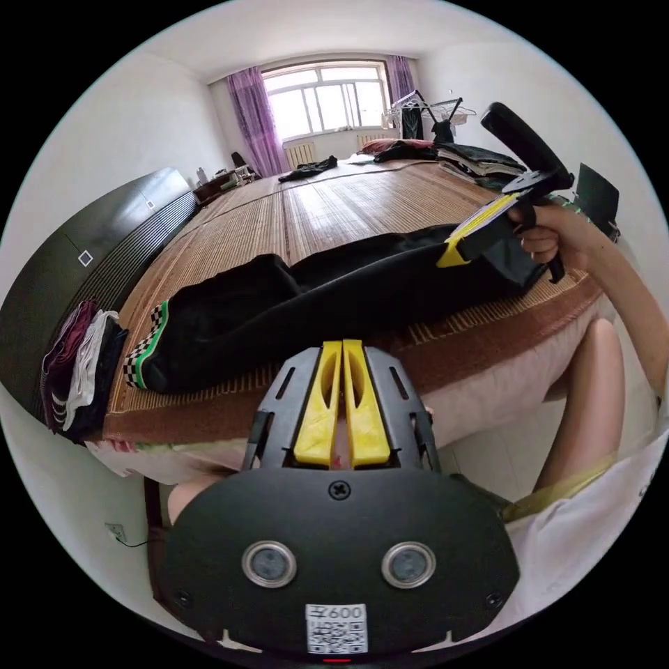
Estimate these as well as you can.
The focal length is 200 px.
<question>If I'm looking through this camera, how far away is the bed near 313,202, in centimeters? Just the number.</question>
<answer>80</answer>
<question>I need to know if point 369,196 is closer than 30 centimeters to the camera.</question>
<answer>no</answer>
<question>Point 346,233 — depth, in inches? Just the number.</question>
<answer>22</answer>
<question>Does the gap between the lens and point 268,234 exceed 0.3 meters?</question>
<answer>yes</answer>
